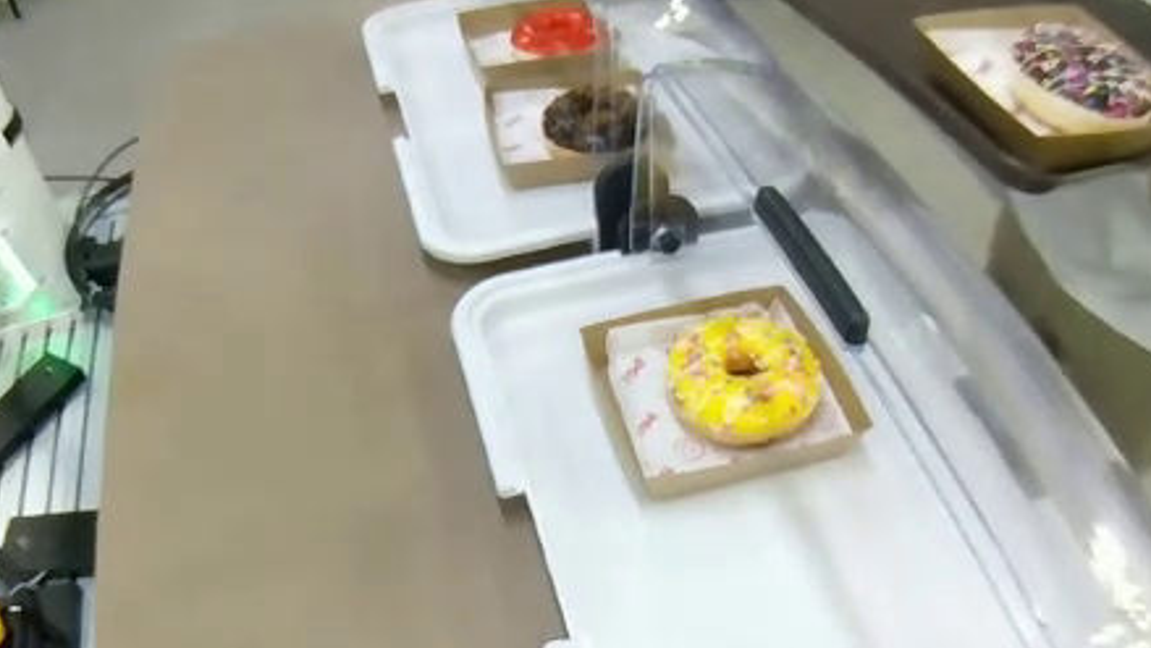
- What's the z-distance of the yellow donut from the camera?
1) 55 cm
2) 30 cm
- 1)
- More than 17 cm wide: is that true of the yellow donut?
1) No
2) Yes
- 1)
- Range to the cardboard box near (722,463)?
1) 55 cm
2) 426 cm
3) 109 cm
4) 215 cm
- 1)
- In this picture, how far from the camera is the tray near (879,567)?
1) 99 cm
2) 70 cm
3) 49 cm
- 3)
